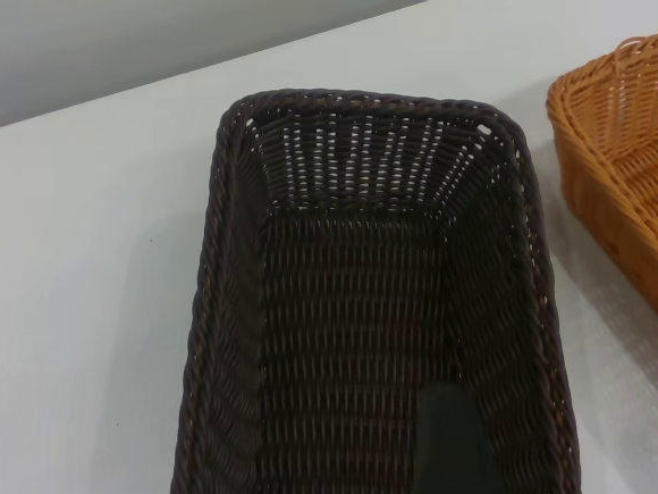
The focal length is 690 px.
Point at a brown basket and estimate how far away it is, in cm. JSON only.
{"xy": [376, 266], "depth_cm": 52.4}
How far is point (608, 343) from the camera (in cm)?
51.5
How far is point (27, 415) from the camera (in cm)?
47.5
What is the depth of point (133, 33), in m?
0.644
